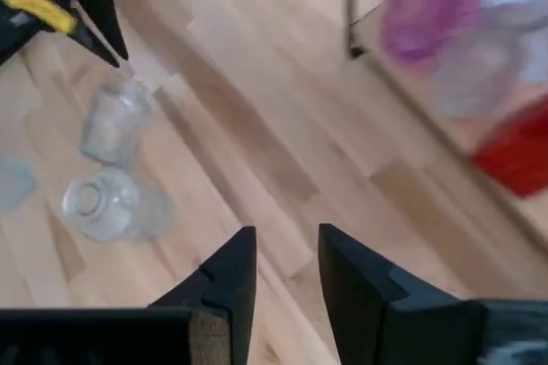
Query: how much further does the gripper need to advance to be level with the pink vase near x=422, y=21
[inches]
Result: 6.9 in.
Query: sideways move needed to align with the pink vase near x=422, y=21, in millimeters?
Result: Right by 114 mm.
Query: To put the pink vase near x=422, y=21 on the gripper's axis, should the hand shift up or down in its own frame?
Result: Up.
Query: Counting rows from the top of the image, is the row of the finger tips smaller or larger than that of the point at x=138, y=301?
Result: Smaller.
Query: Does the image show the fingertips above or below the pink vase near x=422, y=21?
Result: Below.
